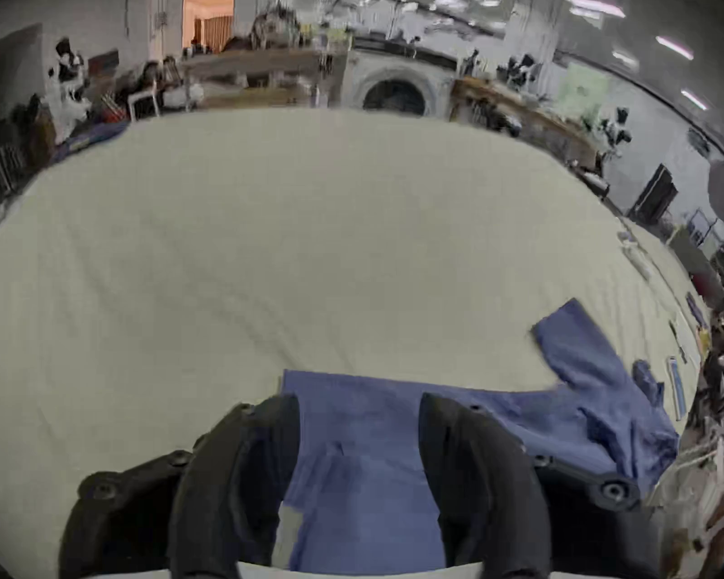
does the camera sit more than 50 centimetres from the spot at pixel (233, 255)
No.
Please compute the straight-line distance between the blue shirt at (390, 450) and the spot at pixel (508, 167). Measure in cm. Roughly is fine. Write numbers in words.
Seventy-two centimetres.
